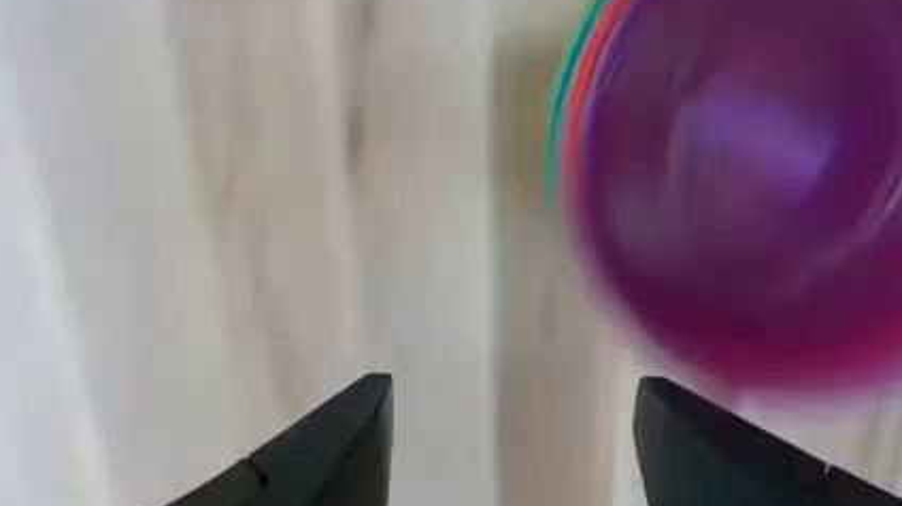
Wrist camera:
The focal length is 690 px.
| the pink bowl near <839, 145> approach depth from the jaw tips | 4.3 inches |
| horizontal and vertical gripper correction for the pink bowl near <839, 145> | 4.0 inches right, 1.0 inches up |
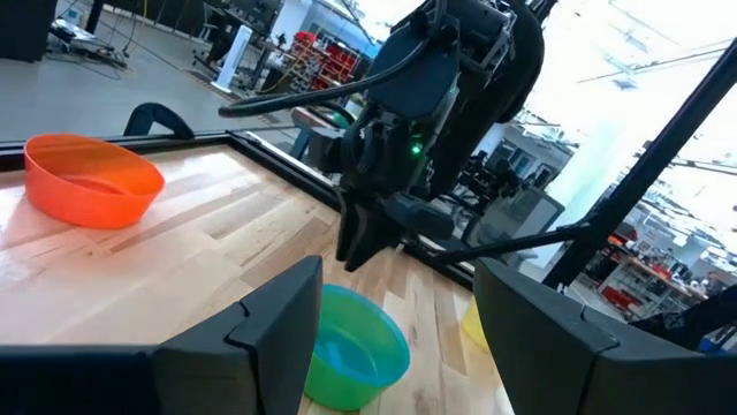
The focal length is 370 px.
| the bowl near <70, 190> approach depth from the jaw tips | 8.9 inches |
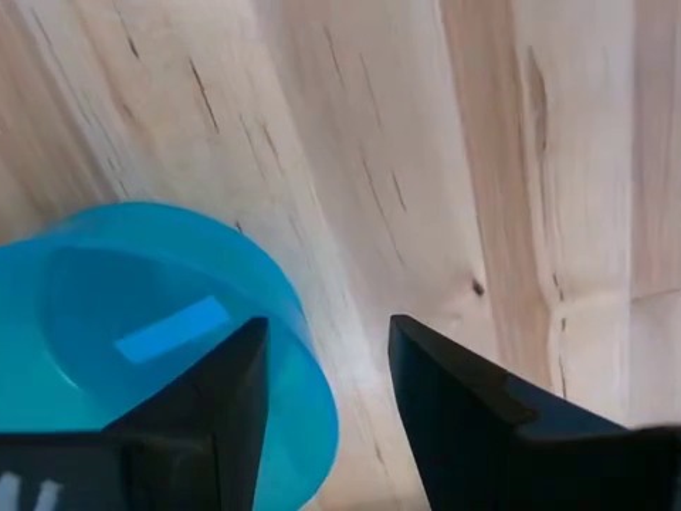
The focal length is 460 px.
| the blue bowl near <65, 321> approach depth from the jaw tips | 2.0 inches |
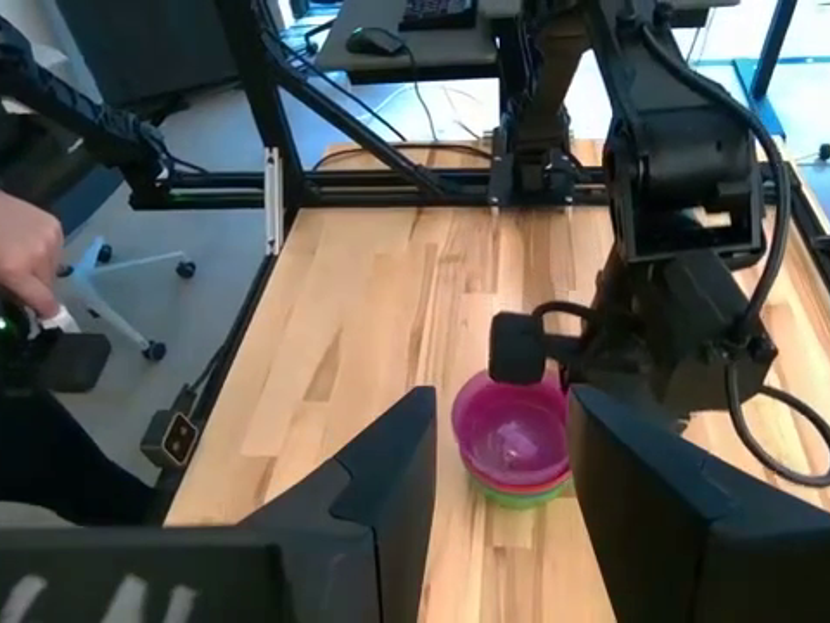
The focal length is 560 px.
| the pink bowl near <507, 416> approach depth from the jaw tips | 15.0 inches |
